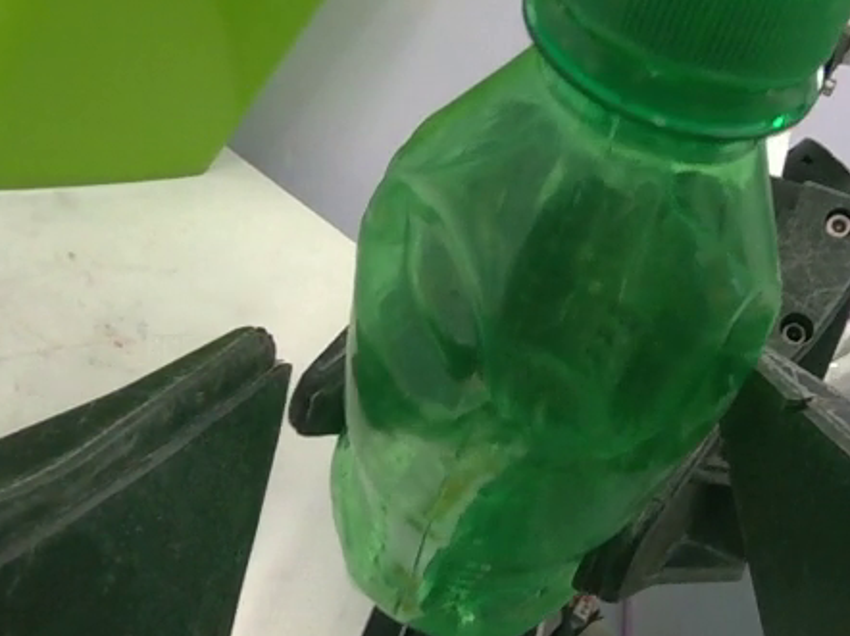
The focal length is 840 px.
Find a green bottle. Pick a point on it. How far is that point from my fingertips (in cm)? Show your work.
Where the fingertips would meet: pixel (493, 347), depth: about 14.9 cm
Green bottle: pixel (570, 279), depth: about 9.1 cm
Forward = object depth - fingertip depth = 9.1 - 14.9 = -5.8 cm
Right of the fingertips: about 1.0 cm
Down from the fingertips: about -1.4 cm
Straight-line distance = sqrt(forward^2 + right^2 + down^2) = sqrt((-5.8)^2 + 1.0^2 + (-1.4)^2) = 6.0 cm
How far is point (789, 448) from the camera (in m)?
0.11
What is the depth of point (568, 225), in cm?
8.9
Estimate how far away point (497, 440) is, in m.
0.11
